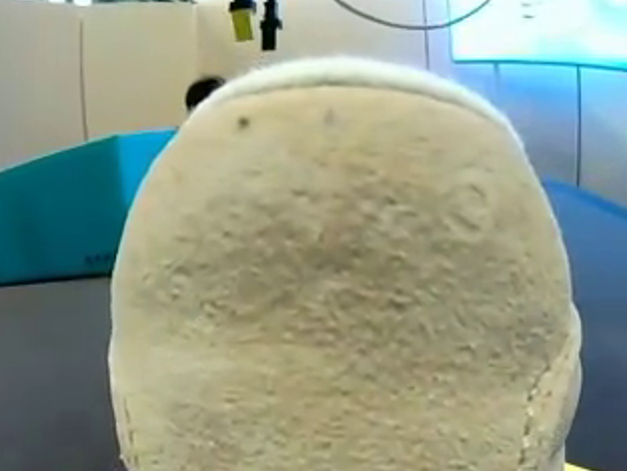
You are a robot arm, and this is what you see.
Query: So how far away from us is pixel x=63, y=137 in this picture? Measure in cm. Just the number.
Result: 213.7
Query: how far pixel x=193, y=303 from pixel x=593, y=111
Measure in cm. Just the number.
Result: 231.2
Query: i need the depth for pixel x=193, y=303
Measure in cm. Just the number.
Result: 5.2
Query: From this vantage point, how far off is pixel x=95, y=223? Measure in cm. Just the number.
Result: 40.2
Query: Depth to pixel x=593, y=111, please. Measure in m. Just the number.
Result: 1.754
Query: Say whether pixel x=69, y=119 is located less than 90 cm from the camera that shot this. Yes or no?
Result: No.
